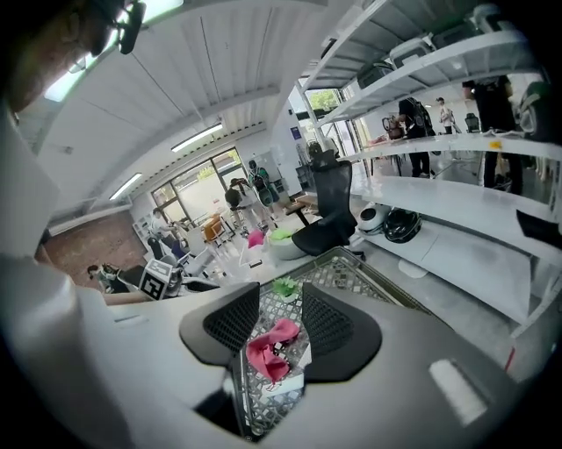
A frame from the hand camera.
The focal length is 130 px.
The depth of point (285,155) is fourteen feet.
Point (297,115) sits fourteen feet from the camera.
In camera coordinates, point (373,151) has a depth of three feet.
The distance from point (373,151) to point (345,230) is two feet.
The depth of point (222,249) is ten feet.
From the camera's viewpoint, the farther of point (374,196) and point (328,179) is point (328,179).
The camera depth at point (345,230) is four feet.
